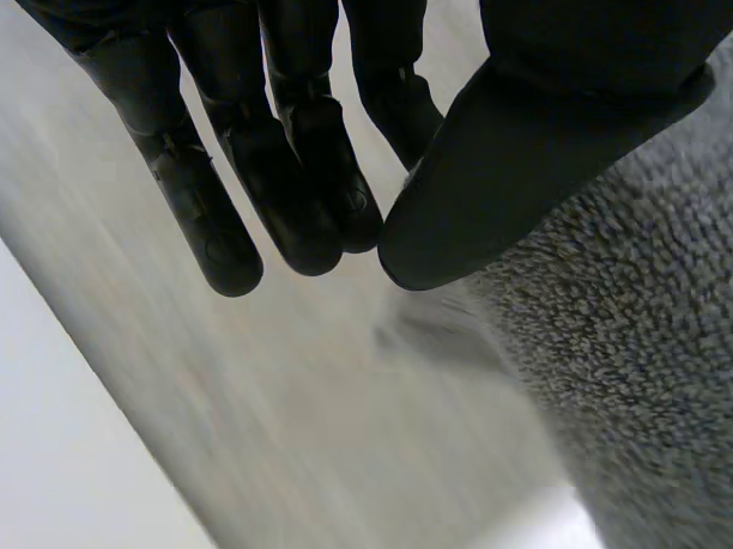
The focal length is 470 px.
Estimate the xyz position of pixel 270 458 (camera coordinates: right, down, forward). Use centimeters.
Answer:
(-11.4, 21.8, 55.0)

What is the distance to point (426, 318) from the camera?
0.552 meters

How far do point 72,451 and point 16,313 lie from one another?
0.556ft

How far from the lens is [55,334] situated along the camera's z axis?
545mm

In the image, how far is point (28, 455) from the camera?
503mm

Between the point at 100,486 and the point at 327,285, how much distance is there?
338 mm

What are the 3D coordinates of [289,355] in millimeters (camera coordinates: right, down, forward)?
(-91, 96, 554)

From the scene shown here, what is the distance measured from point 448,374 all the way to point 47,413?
45.5 centimetres

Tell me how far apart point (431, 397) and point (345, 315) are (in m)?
0.140

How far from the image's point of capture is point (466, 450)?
21.43 inches

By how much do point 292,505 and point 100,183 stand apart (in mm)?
449

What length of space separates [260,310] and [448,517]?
0.328 m

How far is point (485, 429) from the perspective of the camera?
1.787 feet

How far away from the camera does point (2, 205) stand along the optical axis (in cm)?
56.8

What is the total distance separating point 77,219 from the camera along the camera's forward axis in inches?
22.25

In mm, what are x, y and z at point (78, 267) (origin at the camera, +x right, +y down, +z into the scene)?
(-348, -9, 563)

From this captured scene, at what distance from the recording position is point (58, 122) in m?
0.569

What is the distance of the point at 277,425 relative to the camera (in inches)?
21.69
